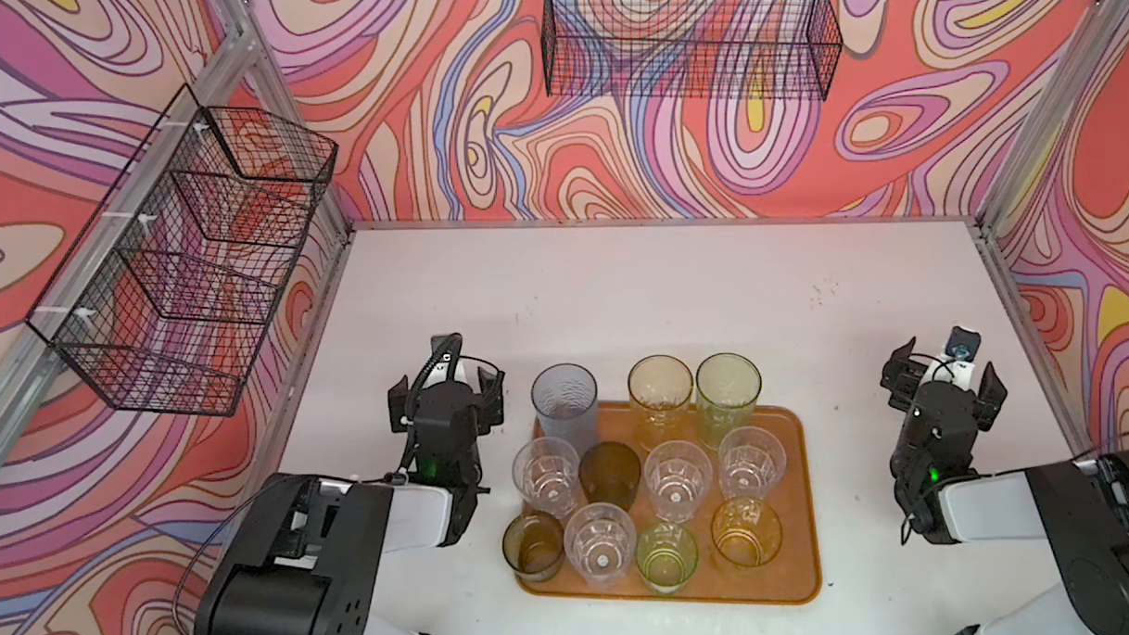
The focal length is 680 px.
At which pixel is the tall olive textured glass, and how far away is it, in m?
(610, 471), 0.853 m
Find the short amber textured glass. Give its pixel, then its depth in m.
(533, 542), 0.855 m
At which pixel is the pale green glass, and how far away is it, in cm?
(668, 557), 85.5 cm
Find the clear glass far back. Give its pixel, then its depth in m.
(752, 461), 0.916 m
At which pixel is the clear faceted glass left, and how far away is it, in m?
(545, 475), 0.913 m
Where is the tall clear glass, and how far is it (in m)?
(678, 478), 0.914 m
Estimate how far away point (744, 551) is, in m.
0.864
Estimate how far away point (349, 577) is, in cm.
46.1
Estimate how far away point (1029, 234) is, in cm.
116.4
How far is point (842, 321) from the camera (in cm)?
113.5
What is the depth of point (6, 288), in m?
0.604
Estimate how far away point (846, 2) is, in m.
0.975
